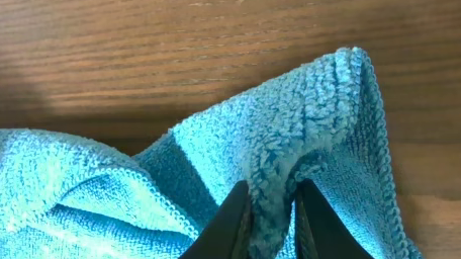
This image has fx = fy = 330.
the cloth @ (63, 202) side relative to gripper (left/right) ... Left.
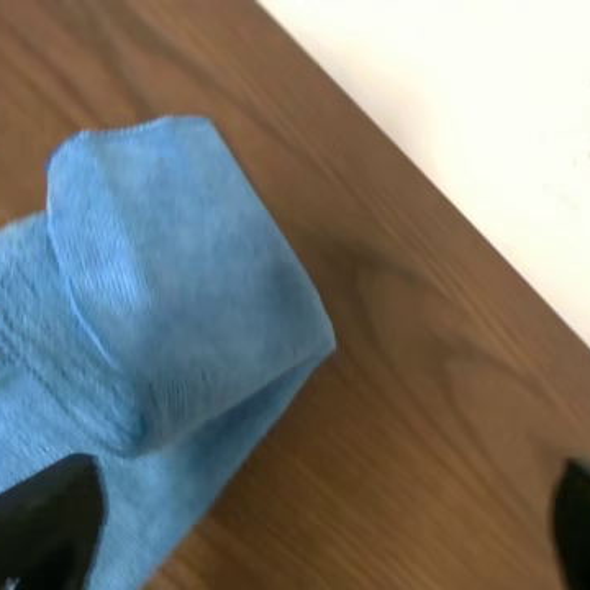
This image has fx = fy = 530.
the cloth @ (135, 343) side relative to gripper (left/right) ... Left.
